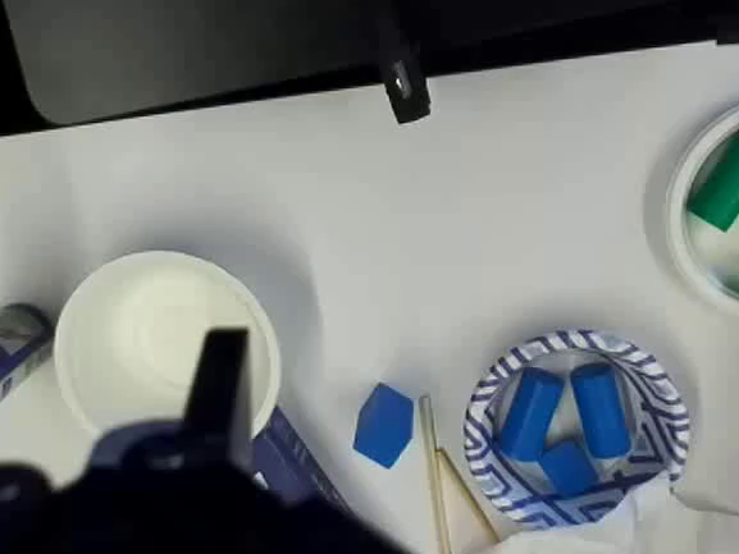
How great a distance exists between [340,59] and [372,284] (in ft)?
0.538

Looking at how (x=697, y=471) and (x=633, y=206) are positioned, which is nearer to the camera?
(x=633, y=206)

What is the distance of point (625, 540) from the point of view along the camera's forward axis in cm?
67.5

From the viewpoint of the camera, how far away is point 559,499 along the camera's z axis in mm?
682

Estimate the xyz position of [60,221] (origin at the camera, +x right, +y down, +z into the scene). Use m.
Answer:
(-0.225, -0.040, 0.673)

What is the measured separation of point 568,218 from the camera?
0.653 metres

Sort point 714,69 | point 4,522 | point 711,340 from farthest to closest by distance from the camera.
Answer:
point 711,340 → point 714,69 → point 4,522

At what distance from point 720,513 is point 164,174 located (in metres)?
0.470

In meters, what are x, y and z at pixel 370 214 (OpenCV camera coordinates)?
(0.000, -0.044, 0.660)

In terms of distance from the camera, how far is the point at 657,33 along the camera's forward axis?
62.3 centimetres

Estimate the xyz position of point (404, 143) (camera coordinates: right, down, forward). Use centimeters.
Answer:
(2.3, -9.2, 64.6)

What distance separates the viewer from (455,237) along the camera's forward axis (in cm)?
66.1

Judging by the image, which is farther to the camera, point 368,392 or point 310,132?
point 368,392

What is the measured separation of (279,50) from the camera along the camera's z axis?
60.2cm

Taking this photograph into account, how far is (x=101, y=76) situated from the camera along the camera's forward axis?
619 millimetres

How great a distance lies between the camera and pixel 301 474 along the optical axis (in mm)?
680

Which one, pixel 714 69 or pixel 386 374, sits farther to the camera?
pixel 386 374

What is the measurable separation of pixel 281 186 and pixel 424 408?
194mm

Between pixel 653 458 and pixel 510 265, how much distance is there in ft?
0.544

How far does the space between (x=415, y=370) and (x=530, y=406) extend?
8.6 cm

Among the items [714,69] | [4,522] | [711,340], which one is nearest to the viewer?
[4,522]

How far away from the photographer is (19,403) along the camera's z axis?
71.0 centimetres

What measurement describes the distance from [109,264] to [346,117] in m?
0.189
